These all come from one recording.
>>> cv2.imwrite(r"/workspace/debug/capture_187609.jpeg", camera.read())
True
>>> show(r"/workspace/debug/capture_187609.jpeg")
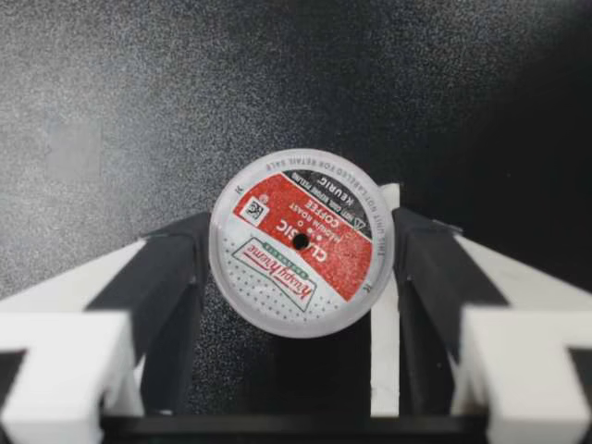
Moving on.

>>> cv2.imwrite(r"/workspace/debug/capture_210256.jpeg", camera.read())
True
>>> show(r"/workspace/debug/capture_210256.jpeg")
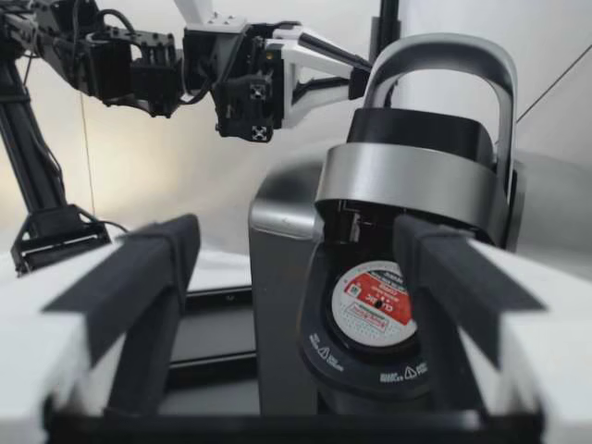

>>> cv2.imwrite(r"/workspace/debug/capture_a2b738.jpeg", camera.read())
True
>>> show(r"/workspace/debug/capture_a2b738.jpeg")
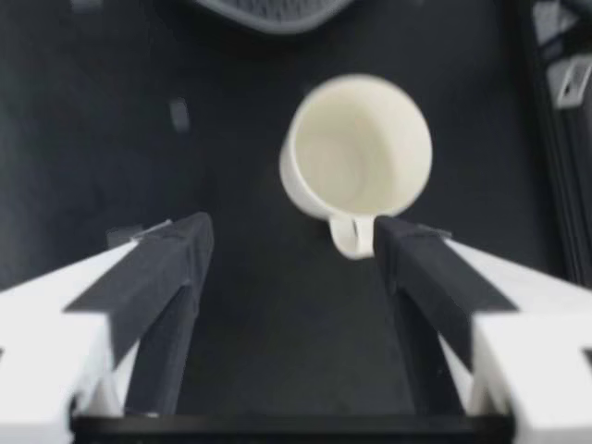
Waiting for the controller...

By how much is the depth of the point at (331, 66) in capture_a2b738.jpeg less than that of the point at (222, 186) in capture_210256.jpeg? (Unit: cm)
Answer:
61.7 cm
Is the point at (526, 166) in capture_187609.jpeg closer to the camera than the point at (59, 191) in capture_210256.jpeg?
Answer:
Yes
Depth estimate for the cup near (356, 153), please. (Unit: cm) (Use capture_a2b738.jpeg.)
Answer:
Approximately 40.3 cm
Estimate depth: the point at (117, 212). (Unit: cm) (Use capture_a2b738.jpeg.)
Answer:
Approximately 37.3 cm
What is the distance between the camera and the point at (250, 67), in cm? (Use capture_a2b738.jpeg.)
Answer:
Approximately 39.6 cm
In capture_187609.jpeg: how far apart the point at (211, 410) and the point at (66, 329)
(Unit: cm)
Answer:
Approximately 13.2 cm
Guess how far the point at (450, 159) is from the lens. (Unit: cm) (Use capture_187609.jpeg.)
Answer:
Approximately 19.2 cm
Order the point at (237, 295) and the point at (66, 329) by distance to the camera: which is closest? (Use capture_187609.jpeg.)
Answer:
The point at (66, 329)
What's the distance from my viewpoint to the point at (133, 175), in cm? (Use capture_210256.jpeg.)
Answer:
Approximately 102.8 cm
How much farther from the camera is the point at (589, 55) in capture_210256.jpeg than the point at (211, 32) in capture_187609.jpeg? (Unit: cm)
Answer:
33.1 cm
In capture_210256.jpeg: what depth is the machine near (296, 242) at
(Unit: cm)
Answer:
Approximately 40.6 cm
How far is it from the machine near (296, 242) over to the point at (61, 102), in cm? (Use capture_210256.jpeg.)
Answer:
Approximately 71.4 cm
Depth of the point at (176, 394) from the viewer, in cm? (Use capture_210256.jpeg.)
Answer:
Approximately 66.8 cm
